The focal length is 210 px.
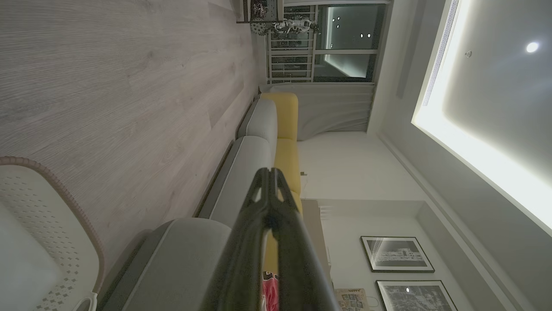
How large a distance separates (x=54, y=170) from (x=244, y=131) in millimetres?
1604

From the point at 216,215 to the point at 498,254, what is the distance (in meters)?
2.580

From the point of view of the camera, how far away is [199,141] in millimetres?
1233

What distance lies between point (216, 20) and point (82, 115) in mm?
1278

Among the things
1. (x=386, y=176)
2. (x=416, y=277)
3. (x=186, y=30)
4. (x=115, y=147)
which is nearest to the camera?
(x=115, y=147)

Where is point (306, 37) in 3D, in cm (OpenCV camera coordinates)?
(55.9, -190.3, 358.9)

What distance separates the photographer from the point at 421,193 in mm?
2597

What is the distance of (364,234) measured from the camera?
7.931ft

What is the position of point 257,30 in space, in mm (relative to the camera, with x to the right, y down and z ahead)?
(-232, -1651, 2931)

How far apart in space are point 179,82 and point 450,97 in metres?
3.193

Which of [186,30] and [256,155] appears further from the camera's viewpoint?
[256,155]

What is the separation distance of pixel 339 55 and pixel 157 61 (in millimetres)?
3599

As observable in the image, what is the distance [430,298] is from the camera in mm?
1797

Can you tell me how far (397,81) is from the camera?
138.50 inches

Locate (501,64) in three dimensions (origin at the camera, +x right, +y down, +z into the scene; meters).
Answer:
(2.323, -0.857, 2.004)

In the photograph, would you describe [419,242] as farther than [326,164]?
No

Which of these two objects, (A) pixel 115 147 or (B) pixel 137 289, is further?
(A) pixel 115 147

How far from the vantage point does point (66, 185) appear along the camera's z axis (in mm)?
464

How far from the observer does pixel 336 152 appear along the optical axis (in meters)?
3.487

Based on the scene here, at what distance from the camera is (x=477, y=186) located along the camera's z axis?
2.093m

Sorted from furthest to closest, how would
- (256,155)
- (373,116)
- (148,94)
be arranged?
(373,116) → (256,155) → (148,94)

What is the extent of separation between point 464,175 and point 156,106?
9.827ft

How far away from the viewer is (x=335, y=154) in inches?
134.34
